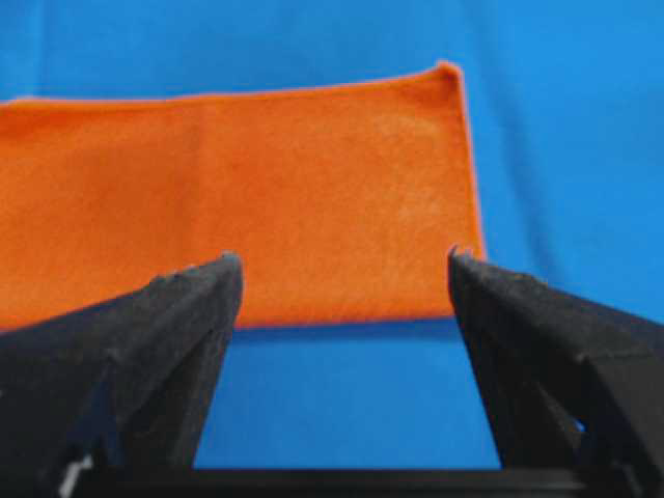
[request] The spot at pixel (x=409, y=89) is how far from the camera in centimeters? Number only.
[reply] 37.6
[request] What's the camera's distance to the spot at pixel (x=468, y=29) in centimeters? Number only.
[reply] 39.3
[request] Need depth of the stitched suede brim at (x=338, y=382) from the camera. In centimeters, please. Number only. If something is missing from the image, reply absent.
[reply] absent
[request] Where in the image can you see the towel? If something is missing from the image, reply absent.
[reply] (x=259, y=186)
